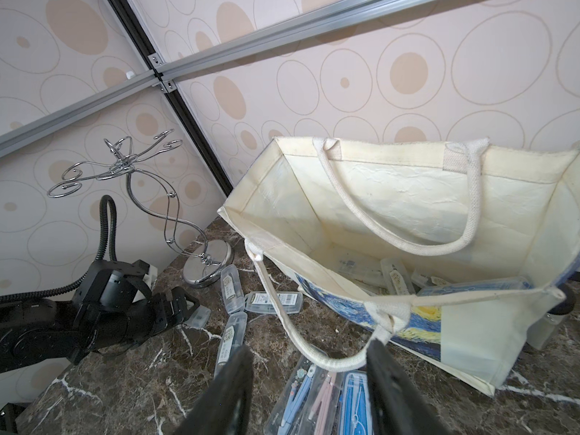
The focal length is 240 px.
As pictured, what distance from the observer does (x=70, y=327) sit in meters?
0.358

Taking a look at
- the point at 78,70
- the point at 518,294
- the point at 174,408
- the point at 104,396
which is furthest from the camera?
the point at 78,70

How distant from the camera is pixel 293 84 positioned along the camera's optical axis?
1.651ft

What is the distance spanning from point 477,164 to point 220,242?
64.6cm

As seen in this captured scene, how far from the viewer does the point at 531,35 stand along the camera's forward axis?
0.264 m

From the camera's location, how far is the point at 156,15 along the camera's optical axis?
59.8cm

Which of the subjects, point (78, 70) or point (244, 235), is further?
point (78, 70)

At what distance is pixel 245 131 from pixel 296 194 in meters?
0.341

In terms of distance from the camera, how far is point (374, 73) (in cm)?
39.6

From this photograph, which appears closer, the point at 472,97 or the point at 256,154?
the point at 472,97

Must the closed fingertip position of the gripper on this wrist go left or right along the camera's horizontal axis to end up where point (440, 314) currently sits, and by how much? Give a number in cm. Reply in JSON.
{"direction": "right", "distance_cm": 15.1}

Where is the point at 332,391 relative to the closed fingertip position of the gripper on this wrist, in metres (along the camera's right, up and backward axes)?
(0.059, -0.201, -0.279)

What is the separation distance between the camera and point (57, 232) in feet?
2.041

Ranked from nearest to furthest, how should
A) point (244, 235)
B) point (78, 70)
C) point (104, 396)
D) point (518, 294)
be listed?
point (518, 294) → point (244, 235) → point (104, 396) → point (78, 70)

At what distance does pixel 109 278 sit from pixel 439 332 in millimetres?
455

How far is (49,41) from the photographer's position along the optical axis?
560 millimetres

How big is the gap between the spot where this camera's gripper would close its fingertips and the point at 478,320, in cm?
21.2

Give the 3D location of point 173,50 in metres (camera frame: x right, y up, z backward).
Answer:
(-0.294, 0.396, -0.640)

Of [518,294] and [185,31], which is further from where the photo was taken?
[185,31]

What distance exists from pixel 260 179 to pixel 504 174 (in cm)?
30.4

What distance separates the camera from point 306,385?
397mm

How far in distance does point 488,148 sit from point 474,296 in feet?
0.460

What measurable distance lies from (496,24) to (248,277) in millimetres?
614

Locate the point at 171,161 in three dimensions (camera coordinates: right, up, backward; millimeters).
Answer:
(-368, 164, -792)

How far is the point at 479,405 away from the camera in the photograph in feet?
1.029

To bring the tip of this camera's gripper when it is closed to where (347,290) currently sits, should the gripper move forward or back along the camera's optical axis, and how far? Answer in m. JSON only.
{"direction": "forward", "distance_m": 0.122}

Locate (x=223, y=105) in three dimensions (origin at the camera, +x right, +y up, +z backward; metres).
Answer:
(-0.176, 0.282, -0.672)
